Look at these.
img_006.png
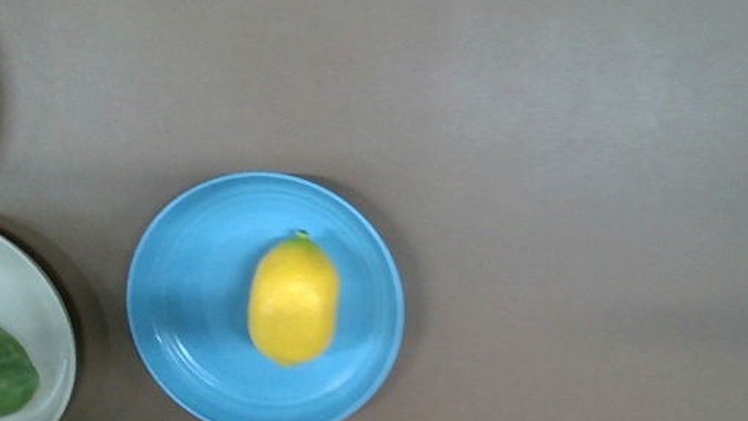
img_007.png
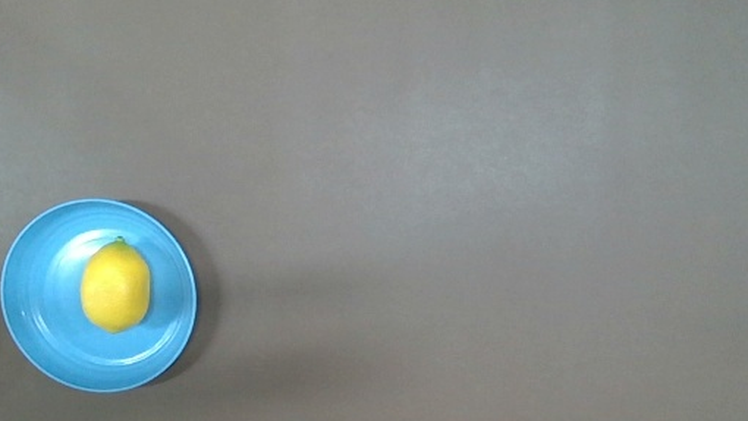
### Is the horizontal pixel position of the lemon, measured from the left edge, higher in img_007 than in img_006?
No

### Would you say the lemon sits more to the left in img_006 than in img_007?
No

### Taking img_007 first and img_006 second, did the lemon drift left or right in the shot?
Right

